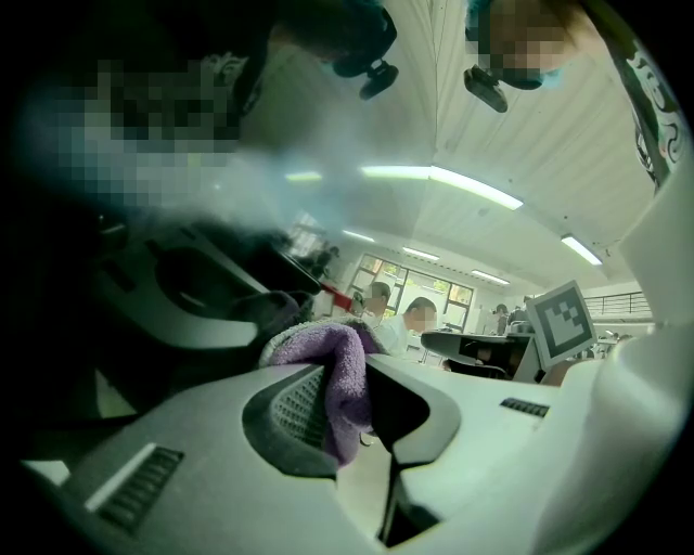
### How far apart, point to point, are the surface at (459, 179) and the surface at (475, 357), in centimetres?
About 196.3 cm

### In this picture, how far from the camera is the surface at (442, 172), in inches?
About 55.7 in

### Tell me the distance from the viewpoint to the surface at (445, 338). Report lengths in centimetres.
About 18.0 cm

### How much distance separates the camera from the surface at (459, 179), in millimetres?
About 1387 mm

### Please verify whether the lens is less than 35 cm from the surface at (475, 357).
Yep

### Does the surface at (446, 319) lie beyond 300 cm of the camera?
Yep

